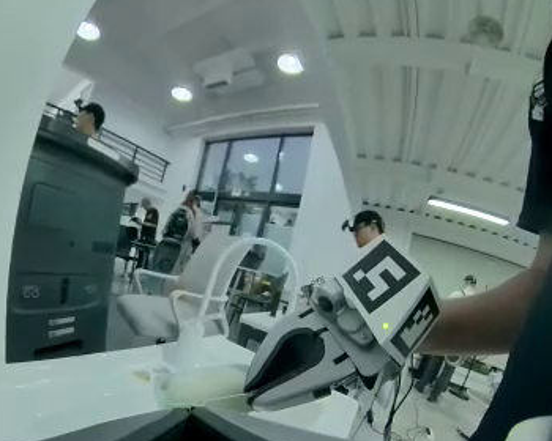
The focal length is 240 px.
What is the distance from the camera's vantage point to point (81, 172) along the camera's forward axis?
559 mm

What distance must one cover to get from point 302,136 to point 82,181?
6177 millimetres

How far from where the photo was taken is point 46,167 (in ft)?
1.468

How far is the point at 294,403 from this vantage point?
0.185m

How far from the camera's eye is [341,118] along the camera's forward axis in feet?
8.155

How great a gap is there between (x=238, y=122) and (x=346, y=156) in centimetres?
415.9

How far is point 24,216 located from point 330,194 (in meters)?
5.245

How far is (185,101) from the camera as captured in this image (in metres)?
6.168

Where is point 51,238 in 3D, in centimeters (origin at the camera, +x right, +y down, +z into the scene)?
(-60.0, 1.3, 46.6)

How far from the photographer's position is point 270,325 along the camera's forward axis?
128.0 centimetres

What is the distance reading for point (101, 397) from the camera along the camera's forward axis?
0.794 feet

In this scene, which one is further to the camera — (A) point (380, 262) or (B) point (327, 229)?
(B) point (327, 229)

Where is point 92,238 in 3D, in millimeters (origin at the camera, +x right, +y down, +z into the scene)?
(-581, 30, 619)

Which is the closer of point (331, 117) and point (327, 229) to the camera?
point (331, 117)

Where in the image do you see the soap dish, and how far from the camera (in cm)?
[197, 383], 18.4 cm

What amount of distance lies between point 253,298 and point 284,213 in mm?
3154

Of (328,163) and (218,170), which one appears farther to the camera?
(218,170)

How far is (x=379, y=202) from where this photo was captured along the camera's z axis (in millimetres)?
4823
